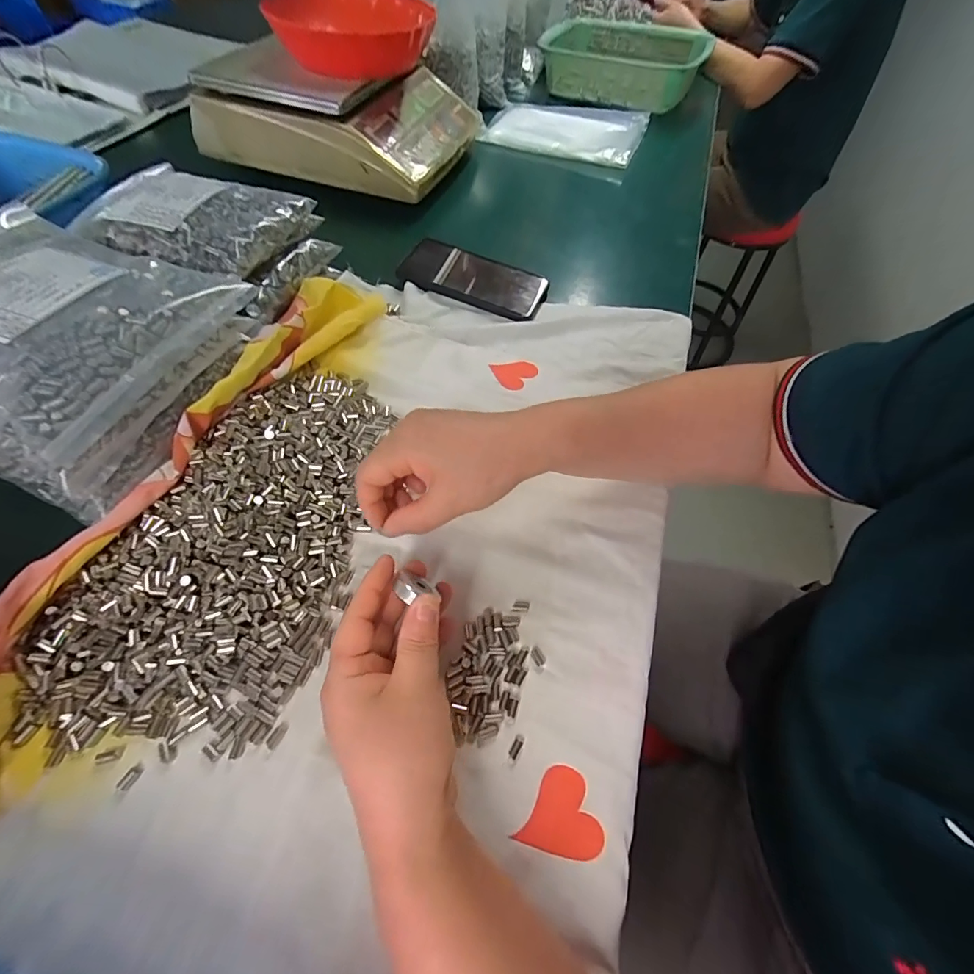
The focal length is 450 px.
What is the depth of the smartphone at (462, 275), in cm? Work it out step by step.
Opposite edges: (406, 256), (543, 302)
Real size parallel to the image plane ≈ 16.3 cm
Size in the image = √((543 − 406)² + (302 − 256)²) = 145 px
Distance from the camera = focal length × real size / size in the image = 450 × 16.3 / 145 = 50.6 cm
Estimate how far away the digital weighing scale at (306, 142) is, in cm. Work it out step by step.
Opposite edges: (190, 77), (476, 137)
Real size parallel to the image plane ≈ 42.3 cm
Size in the image = √((476 − 190)² + (137 − 77)²) = 292 px
Distance from the camera = focal length × real size / size in the image = 450 × 42.3 / 292 = 65.2 cm
